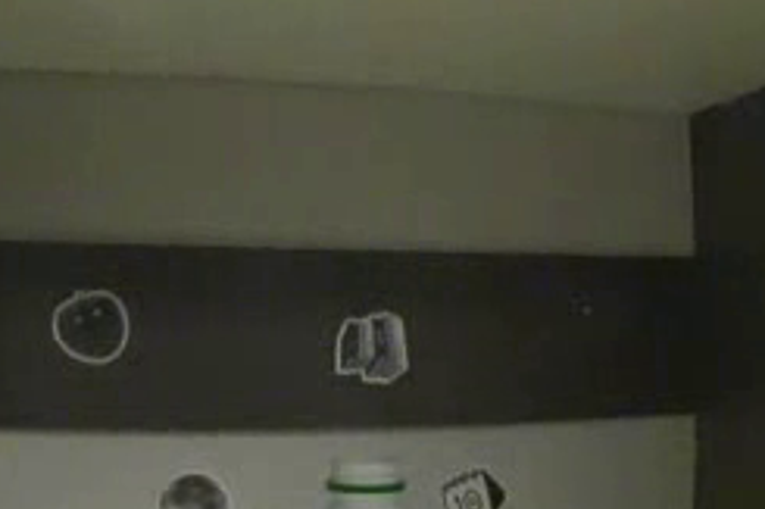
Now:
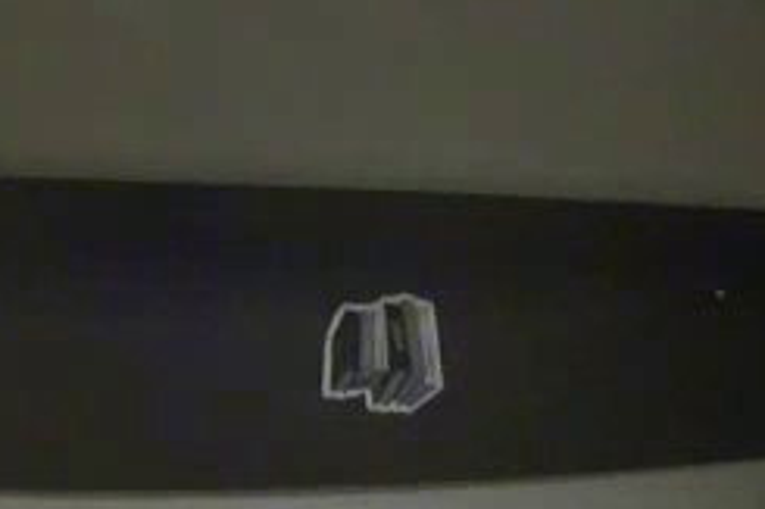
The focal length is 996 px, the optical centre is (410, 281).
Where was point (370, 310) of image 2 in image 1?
[363, 322]
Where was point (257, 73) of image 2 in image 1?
[294, 179]
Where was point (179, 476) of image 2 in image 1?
[250, 420]
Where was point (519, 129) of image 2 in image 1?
[455, 209]
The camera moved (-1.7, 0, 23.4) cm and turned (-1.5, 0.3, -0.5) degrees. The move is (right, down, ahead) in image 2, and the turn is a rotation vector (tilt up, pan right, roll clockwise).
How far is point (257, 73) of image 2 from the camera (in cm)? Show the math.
In image 1: (294, 179)
Lens distortion: too large to triangulate
Depth by eye ≈ 33.9 cm
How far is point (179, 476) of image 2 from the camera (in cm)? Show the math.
In image 1: (250, 420)
Lens distortion: too large to triangulate
Depth by eye ≈ 32.8 cm
